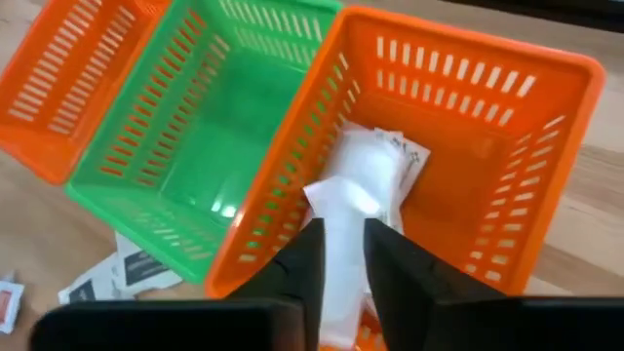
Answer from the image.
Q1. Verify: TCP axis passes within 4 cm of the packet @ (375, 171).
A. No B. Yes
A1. B

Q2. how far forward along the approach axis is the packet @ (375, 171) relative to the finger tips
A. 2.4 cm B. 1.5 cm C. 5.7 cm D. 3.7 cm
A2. C

